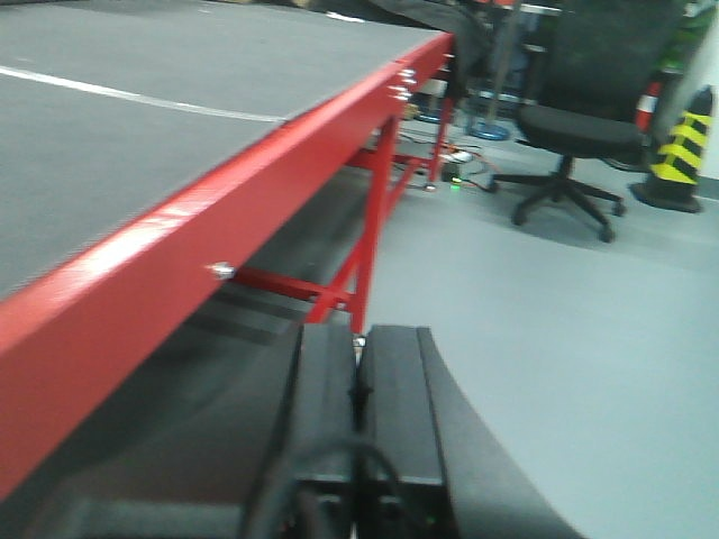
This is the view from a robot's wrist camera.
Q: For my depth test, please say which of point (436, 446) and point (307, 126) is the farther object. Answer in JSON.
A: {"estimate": "point (307, 126)"}
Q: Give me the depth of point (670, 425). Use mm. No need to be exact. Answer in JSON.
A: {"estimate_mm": 1437}
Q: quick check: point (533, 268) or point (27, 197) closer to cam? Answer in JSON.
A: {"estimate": "point (27, 197)"}
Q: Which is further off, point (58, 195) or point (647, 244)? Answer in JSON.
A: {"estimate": "point (647, 244)"}
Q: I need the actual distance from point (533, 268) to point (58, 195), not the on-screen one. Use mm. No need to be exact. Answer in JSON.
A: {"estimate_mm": 1941}
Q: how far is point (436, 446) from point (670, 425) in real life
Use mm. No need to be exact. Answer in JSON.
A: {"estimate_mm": 1640}
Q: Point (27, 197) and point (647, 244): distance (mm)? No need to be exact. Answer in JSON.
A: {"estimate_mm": 2577}
